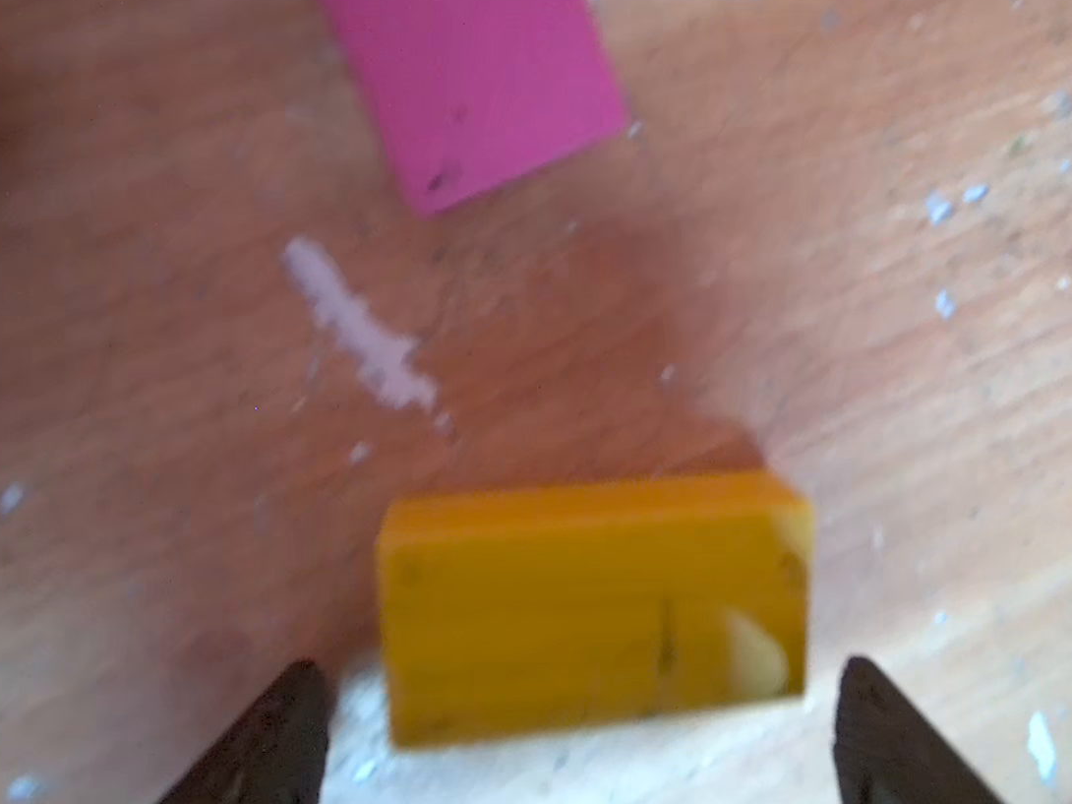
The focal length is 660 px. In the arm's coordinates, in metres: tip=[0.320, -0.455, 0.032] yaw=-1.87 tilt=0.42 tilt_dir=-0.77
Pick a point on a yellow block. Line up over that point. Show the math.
Yellow block: at (617, 599)
Going straight down, the gripper lands at: (580, 693)
Gap right in the image ≈ 0.003 m
Gap up in the image ≈ 0.018 m
Image right, in the arm's axes = (cos(yaw), sin(yaw)) = (cos(-1.87), sin(-1.87)) = (-0.295, -0.956)
Image up, in the arm's axes = (-sin(yaw), cos(yaw)) = (0.956, -0.295)
Move = gap right × image right + gap up × image up = 0.003 × (-0.295, -0.956) + 0.018 × (0.956, -0.295) = (0.016, -0.008) m
New position = tip + move = (0.320, -0.455) + (0.016, -0.008) = (0.336, -0.463) m
Distance to move = √(0.016² + (-0.008)²) = 0.018 m
Lined up to begin with (within 0.02 m)? 0.018 < 0.02, so yes
